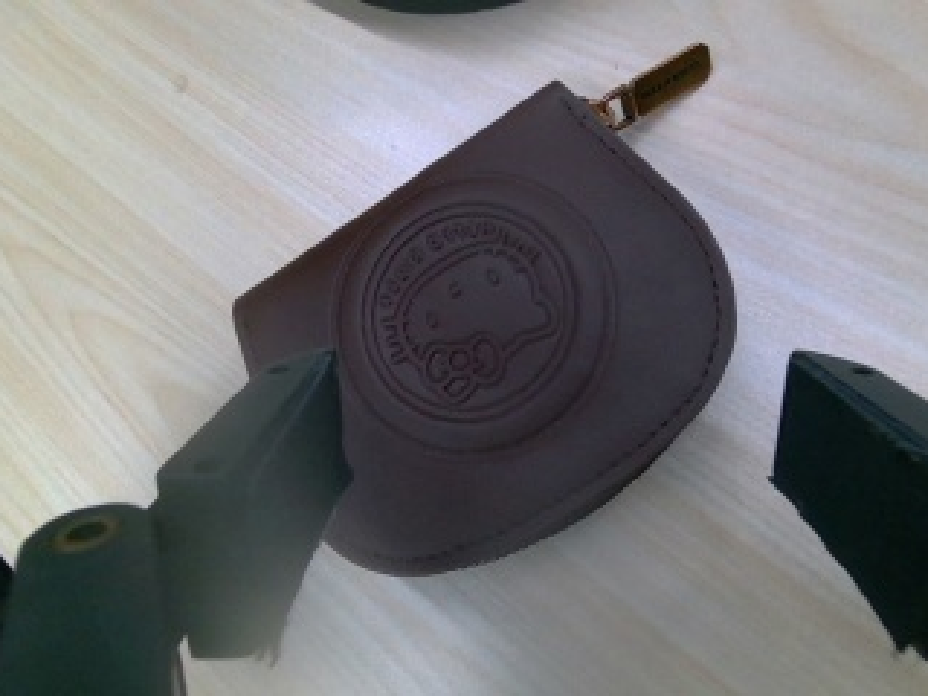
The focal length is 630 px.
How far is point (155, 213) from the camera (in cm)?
19.8
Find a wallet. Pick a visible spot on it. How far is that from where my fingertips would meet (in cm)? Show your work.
Where the fingertips would meet: at (553, 384), depth: about 11.2 cm
Wallet: at (514, 297), depth: about 13.6 cm
Ahead = object depth - fingertip depth = 13.6 - 11.2 = 2.4 cm
Right of the fingertips: about -0.6 cm
Down from the fingertips: about -1.7 cm
Total distance = sqrt(ahead^2 + right^2 + down^2) = sqrt(2.4^2 + (-0.6)^2 + (-1.7)^2) = 3.0 cm
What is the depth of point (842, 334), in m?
0.145
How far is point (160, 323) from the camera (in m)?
0.191
